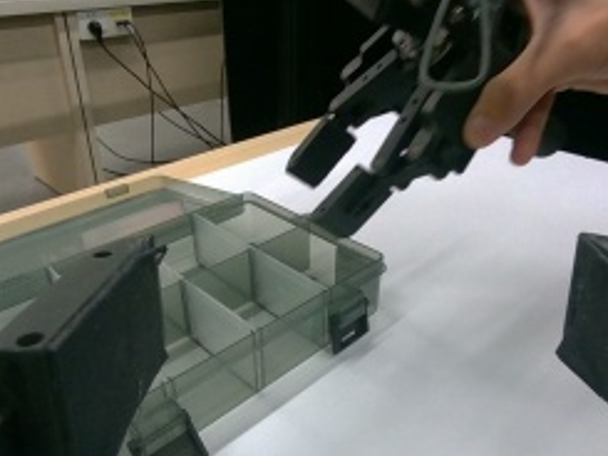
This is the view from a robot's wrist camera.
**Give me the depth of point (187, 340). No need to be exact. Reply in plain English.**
31 cm from the camera.

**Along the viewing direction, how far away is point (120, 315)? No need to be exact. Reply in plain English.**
It's roughly 8 cm from the lens.

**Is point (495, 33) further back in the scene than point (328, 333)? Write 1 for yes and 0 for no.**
0

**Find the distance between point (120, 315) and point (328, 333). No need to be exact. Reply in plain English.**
22 cm

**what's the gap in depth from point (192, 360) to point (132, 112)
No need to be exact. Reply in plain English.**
About 90 cm.

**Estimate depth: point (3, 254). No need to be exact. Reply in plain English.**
It's about 39 cm away.

